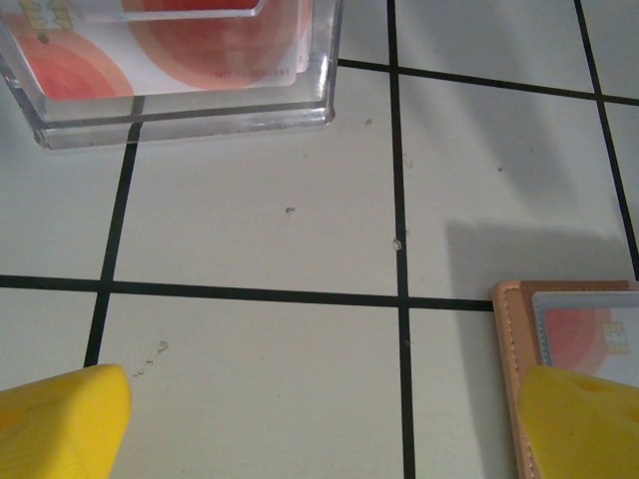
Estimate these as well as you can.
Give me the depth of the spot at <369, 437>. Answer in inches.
4.9 in.
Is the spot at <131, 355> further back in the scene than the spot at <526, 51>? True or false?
False.
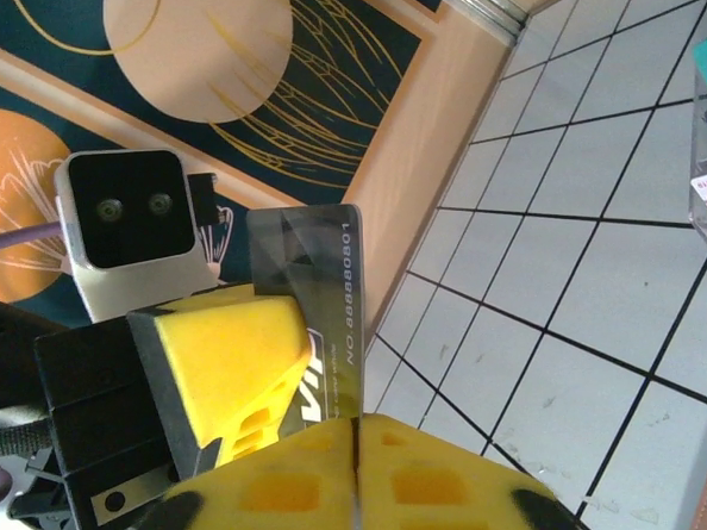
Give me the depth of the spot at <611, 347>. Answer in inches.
12.7 in.
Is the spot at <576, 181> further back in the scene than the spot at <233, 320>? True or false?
True.
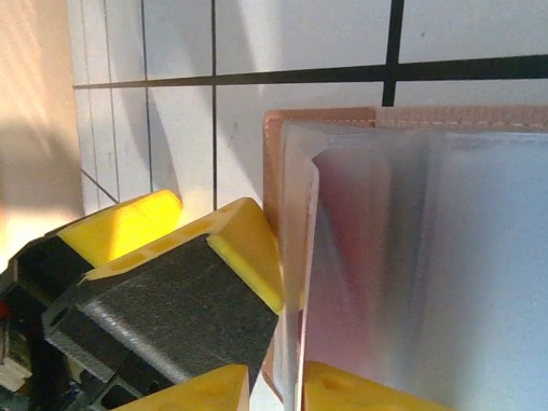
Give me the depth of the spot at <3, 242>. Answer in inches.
23.0 in.
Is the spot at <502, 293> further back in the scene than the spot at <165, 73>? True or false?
False.
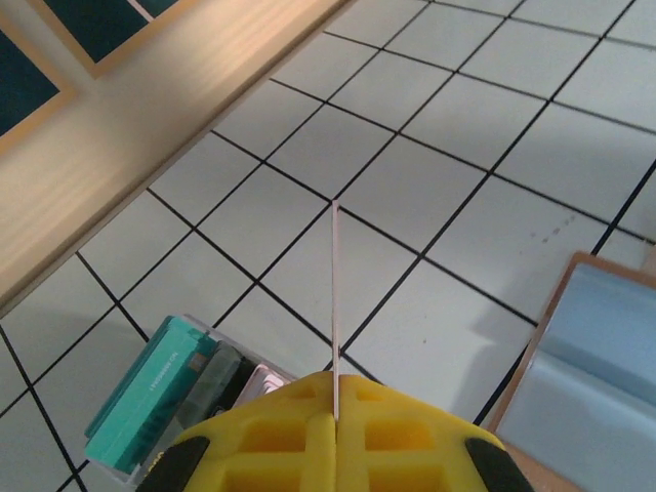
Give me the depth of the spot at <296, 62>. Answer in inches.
19.8 in.
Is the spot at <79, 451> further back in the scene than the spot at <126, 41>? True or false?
False.
